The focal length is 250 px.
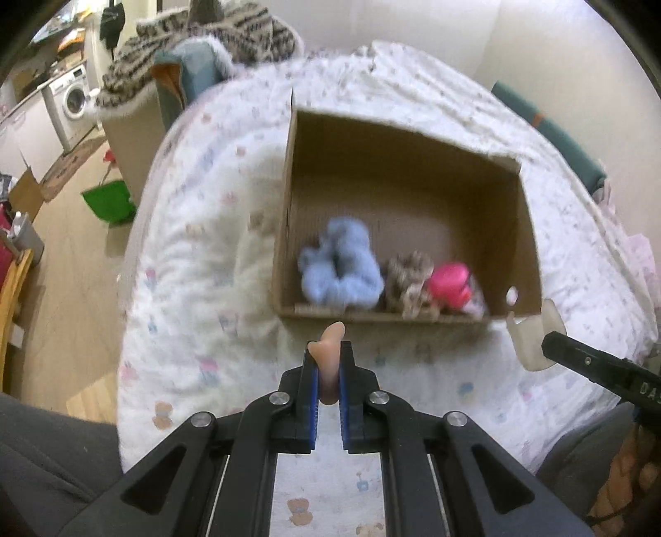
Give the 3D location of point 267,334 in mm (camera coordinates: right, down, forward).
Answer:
(-56, 50, 230)

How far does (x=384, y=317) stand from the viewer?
178 mm

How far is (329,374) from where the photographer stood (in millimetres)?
105

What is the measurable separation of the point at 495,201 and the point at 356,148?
0.210 meters

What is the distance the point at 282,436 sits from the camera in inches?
2.65

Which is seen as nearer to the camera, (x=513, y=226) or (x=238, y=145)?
(x=513, y=226)

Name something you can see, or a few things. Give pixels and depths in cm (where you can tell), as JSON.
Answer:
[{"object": "cardboard box", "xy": [289, 231]}, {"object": "pink rubber duck", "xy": [448, 283], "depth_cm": 24.1}, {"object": "beige frilly scrunchie", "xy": [407, 279], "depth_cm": 25.3}, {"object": "light blue fluffy cloth", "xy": [341, 271], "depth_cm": 24.2}, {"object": "white printed bedcover", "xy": [198, 264], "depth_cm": 26.2}]

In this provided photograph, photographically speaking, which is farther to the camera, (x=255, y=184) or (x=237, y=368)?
(x=255, y=184)

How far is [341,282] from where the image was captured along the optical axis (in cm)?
23.0

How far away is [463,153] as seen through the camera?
23.0cm

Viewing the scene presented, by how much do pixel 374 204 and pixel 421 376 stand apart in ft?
0.690

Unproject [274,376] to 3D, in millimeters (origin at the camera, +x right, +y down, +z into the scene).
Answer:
(-48, 87, 217)

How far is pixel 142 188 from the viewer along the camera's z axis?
2.379 ft

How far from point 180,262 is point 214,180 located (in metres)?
0.137

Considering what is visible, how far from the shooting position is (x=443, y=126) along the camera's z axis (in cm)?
60.2

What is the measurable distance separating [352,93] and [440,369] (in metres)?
0.828

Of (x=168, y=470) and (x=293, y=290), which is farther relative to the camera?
(x=293, y=290)

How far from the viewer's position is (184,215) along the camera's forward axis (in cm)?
27.3
